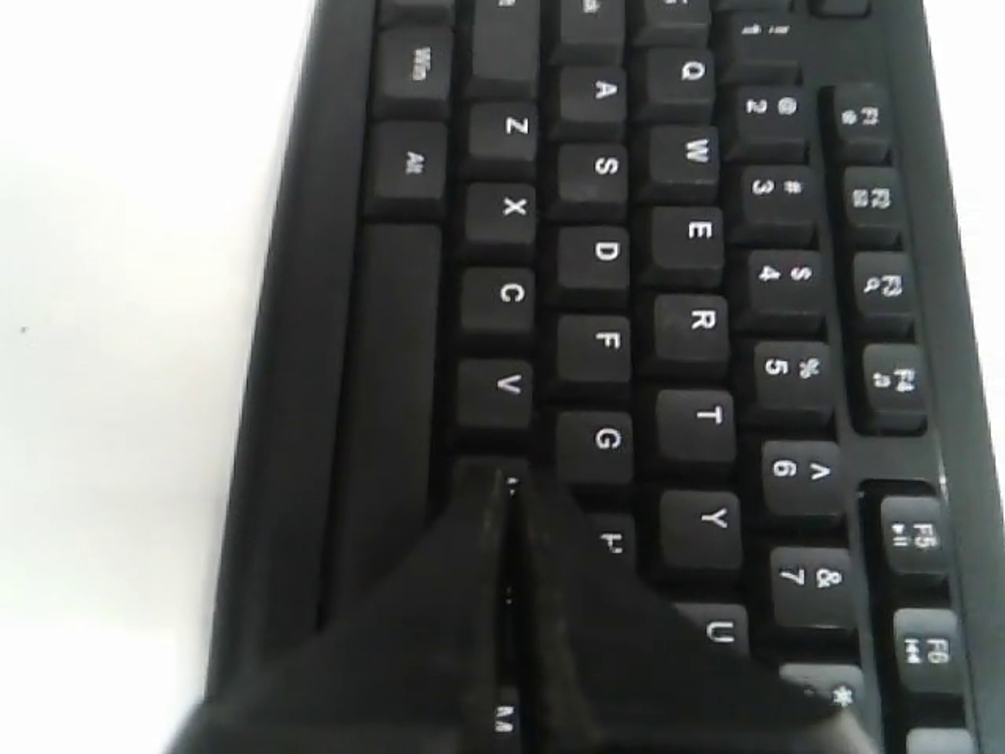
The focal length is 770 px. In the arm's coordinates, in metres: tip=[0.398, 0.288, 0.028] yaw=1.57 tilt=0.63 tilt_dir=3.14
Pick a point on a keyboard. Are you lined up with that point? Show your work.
Keyboard: at (622, 244)
Going straight down, the gripper lands at: (507, 562)
Gap right in the picture ≈ 0.022 m
Gap up in the picture ≈ 0.062 m
Picture right, in the arm's axes = (cos(yaw), sin(yaw)) = (cos(1.57), sin(1.57)) = (0.001, 1.000)
Picture up, in the arm's axes = (-sin(yaw), cos(yaw)) = (-1.000, 0.001)
Move = gap right * picture right + gap up * picture up = 0.022 * (0.001, 1.000) + 0.062 * (-1.000, 0.001) = (-0.062, 0.022) m
New position = tip + move = (0.398, 0.288) + (-0.062, 0.022) = (0.336, 0.310) m
Length of the move = sqrt((-0.062)^2 + 0.022^2) = 0.066 m
Lined up (within 0.02 m)? 0.066 >= 0.02, so no
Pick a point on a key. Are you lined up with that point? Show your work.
Key: at (405, 173)
Going straight down, the gripper lands at: (507, 562)
Gap right in the picture ≈ -0.022 m
Gap up in the picture ≈ 0.078 m
Picture right, in the arm's axes = (cos(yaw), sin(yaw)) = (cos(1.57), sin(1.57)) = (0.001, 1.000)
Picture up, in the arm's axes = (-sin(yaw), cos(yaw)) = (-1.000, 0.001)
Move = gap right * picture right + gap up * picture up = -0.022 * (0.001, 1.000) + 0.078 * (-1.000, 0.001) = (-0.078, -0.022) m
New position = tip + move = (0.398, 0.288) + (-0.078, -0.022) = (0.320, 0.266) m
Length of the move = sqrt((-0.078)^2 + (-0.022)^2) = 0.081 m
Lined up (within 0.02 m)? 0.081 >= 0.02, so no
